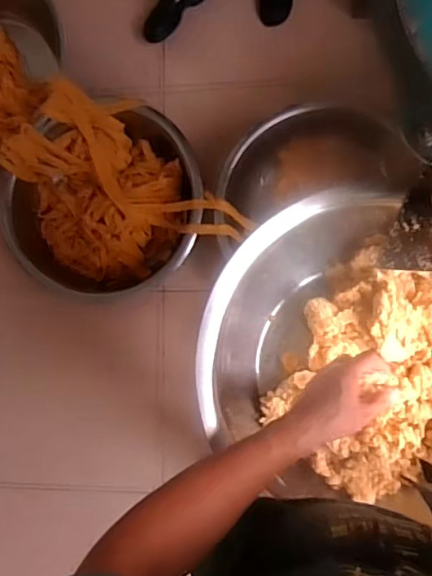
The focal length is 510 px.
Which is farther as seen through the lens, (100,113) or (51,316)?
(51,316)

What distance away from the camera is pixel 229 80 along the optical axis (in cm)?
162.0

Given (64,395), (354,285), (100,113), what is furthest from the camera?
(64,395)

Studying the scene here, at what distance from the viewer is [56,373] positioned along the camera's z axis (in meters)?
1.703

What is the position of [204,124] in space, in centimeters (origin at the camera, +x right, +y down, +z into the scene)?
(-3.7, -50.7, 164.9)

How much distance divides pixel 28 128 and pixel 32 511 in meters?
1.287

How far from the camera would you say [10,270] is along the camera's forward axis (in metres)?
1.595

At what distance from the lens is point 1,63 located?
1.514 m

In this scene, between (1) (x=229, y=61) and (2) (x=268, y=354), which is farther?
(1) (x=229, y=61)

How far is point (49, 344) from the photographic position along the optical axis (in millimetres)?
1663

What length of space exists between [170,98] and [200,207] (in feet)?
1.485

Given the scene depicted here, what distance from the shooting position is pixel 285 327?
780mm

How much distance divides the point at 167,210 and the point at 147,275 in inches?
7.69

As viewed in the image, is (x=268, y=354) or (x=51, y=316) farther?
(x=51, y=316)

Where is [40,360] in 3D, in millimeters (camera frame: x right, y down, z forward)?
(-579, 237, 1663)

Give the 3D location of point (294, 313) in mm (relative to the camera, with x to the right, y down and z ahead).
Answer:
(118, 40, 783)

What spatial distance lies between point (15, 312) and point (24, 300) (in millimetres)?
48

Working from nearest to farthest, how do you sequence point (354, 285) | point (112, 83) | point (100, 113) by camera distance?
1. point (354, 285)
2. point (100, 113)
3. point (112, 83)

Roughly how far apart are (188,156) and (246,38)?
463 mm

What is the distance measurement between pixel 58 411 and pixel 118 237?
27.29 inches

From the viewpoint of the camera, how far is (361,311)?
0.731 meters

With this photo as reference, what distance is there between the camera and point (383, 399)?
22.57 inches

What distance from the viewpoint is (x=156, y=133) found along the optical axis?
4.871 ft
